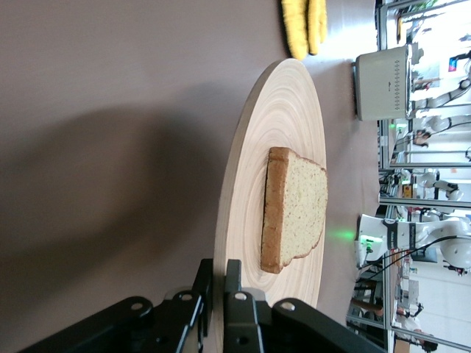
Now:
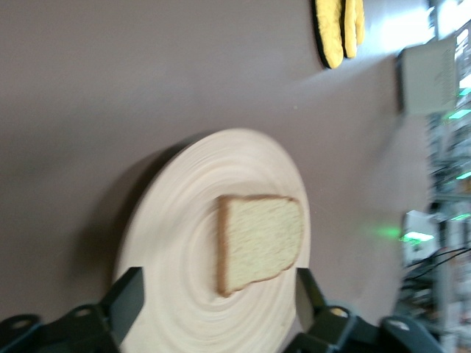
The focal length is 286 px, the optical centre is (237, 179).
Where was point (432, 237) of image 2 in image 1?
[383, 239]
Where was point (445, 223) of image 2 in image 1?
[396, 225]
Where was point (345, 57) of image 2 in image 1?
[309, 53]
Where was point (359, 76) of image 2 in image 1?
[320, 76]
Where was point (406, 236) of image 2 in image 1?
[361, 238]
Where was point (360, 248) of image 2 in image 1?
hidden
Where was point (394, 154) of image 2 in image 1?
[349, 157]
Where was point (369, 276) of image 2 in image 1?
[328, 279]
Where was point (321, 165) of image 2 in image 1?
hidden
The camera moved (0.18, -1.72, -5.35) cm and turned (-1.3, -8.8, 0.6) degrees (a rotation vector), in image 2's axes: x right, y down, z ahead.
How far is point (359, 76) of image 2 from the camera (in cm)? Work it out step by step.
Match in image 1: (320, 76)
Lens distortion: small
Without the rotation = (320, 76) rotated by (1.3, 8.8, -0.6) degrees = (370, 61)
Shift in y = 61 - 76 = -15 px
Pixels from centre = 61 - 179 = -118 px
Depth = (focal length * move down - pixels from centre * move ahead) / shift = (286 * (-1.72) - (-118) * (-5.35)) / (-15) = (-491.92 - 631.3) / (-15) = -1123.22 / (-15) = 74.9 cm
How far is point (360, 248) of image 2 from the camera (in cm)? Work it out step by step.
Match in image 1: hidden, so can't triangulate
Depth by eye: about 75.4 cm
